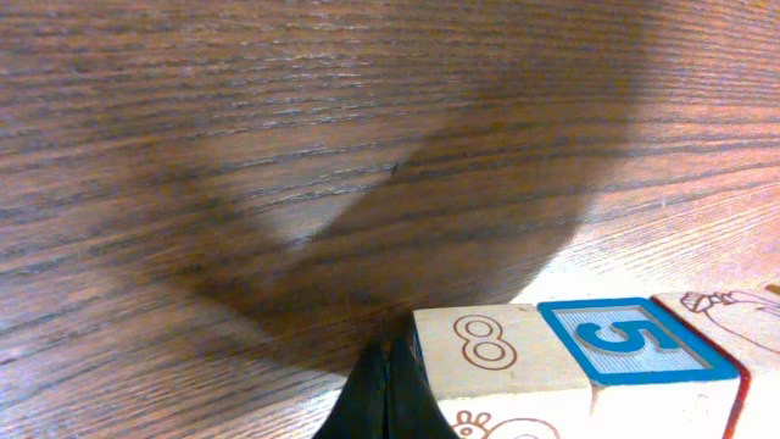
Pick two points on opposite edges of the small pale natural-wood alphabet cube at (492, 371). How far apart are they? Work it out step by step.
Real span ≈ 3.2 cm
Edges: (424, 371), (581, 371)
Span in the image = 581 - 424 = 157 px
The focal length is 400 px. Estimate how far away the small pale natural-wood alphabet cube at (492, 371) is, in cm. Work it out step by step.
Depth = focal length * real span / span in the image = 400 * 3.2 / 157 = 8.2 cm
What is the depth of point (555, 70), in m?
0.10
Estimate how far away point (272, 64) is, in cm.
6.8
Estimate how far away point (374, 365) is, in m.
0.08
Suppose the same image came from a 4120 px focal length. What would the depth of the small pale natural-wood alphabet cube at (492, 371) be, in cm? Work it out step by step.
Depth = focal length * real span / span in the image = 4120 * 3.2 / 157 = 84.0 cm
